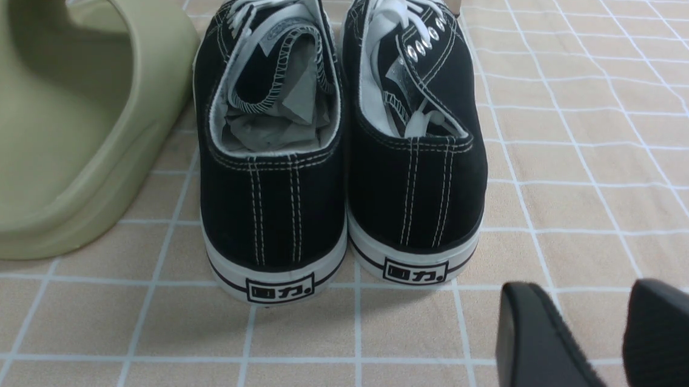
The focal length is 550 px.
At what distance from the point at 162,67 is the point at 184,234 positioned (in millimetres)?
113

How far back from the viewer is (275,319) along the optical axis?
260 millimetres

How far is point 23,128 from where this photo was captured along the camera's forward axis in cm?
31.8

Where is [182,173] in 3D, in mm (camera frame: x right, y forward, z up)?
(-96, 330, 12)

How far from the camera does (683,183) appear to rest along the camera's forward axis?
33.9 cm

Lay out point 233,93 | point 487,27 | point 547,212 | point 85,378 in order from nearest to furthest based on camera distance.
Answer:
point 85,378 → point 233,93 → point 547,212 → point 487,27

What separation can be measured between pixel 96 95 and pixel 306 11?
160 millimetres

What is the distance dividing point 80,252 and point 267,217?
117mm

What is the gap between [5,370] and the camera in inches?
9.36

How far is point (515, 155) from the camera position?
353mm

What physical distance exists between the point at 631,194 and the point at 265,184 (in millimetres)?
233

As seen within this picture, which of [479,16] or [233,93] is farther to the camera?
[479,16]

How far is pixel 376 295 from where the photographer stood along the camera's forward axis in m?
0.27

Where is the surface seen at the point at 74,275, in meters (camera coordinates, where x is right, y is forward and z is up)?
(-0.132, 0.274, -0.041)

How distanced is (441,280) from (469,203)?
4.9 cm

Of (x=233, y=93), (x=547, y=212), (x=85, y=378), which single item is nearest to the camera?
(x=85, y=378)

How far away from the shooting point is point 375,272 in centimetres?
27.6

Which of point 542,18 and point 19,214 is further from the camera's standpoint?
point 542,18

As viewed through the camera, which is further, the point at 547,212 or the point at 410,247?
the point at 547,212

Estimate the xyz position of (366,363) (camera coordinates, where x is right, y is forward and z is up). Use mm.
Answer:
(10, 245, -76)

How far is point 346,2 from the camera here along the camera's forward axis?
50.2 cm

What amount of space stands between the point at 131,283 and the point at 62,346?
0.131 feet

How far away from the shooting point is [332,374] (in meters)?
0.24
